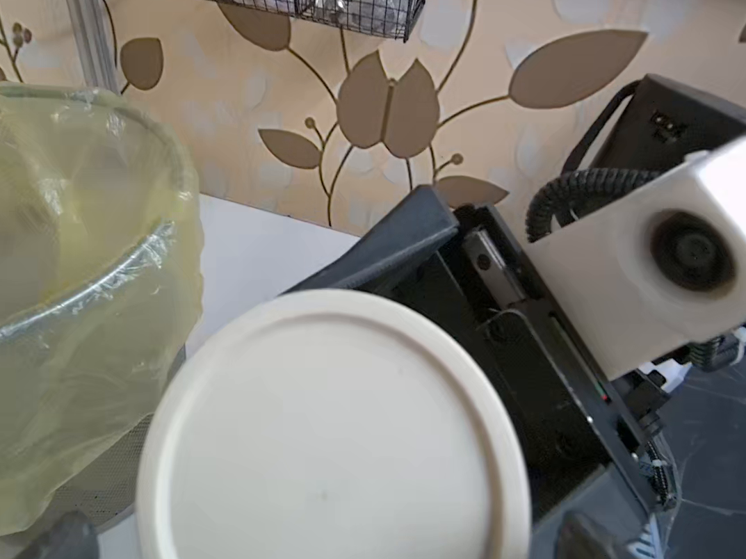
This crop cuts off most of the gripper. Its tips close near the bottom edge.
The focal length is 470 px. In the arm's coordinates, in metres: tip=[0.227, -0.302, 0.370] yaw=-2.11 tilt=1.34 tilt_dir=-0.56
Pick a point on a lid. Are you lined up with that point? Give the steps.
Lid: pixel (331, 484)
Spot straight below the gripper: (327, 537)
Offset right in the picture: about 0.000 m
Offset up in the picture: about 0.007 m
Picture right, in the arm's axes = (cos(yaw), sin(yaw)) = (cos(-2.11), sin(-2.11)) = (-0.513, -0.858)
Picture up, in the arm's axes = (-sin(yaw), cos(yaw)) = (0.858, -0.513)
Move = offset right * picture right + offset up * picture up = 0.000 * (-0.513, -0.858) + 0.007 * (0.858, -0.513) = (0.006, -0.004) m
New position = tip + move = (0.227, -0.302) + (0.006, -0.004) = (0.233, -0.306) m
Distance to move = sqrt(0.006^2 + (-0.004)^2) = 0.007 m
Lined up (within 0.02 m)? 0.007 < 0.02, so yes
